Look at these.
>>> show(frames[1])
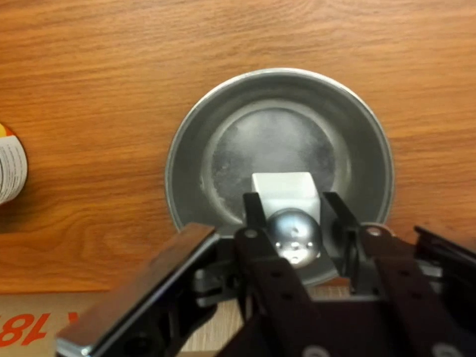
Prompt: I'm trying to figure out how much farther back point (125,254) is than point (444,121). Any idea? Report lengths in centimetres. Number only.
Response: 3.5

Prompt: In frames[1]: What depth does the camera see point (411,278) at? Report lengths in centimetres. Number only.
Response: 9.8

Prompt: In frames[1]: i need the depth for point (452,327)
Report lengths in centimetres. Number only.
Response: 7.8

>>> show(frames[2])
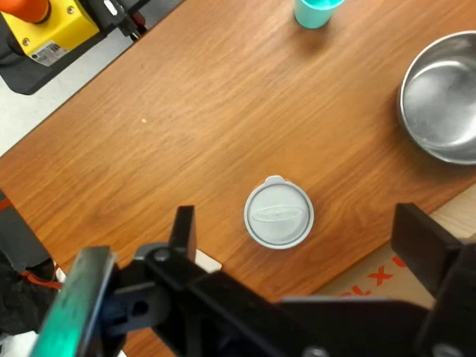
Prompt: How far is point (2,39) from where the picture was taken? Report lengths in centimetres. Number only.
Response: 41.2

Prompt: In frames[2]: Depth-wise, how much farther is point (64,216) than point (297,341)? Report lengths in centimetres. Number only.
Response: 34.3

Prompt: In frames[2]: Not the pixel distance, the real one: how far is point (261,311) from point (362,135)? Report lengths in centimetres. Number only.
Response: 34.5

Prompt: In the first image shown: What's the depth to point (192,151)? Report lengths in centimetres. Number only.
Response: 22.1

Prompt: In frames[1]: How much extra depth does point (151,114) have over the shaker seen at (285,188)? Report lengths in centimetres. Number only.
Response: 6.5

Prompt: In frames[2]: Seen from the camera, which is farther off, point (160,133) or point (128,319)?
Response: point (160,133)

